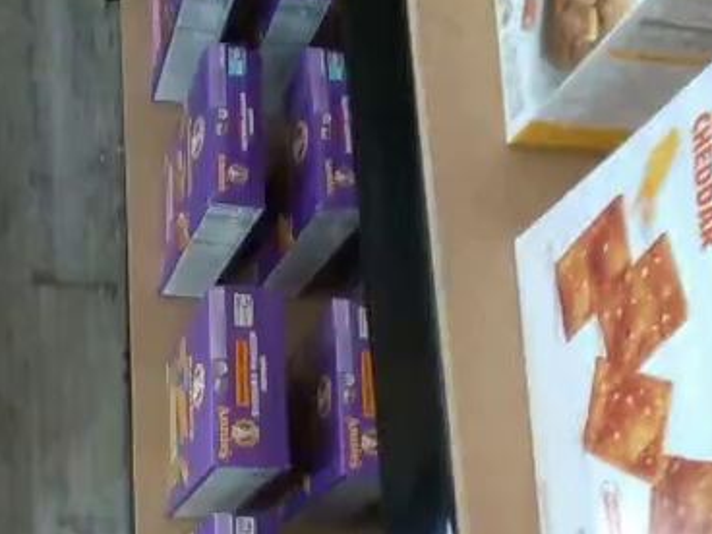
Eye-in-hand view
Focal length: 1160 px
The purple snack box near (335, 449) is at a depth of 84.7 cm.
